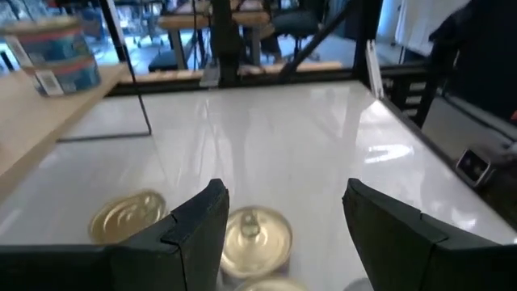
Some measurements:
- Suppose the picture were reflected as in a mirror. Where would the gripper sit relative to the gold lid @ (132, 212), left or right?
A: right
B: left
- B
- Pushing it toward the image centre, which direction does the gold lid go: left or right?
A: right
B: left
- A
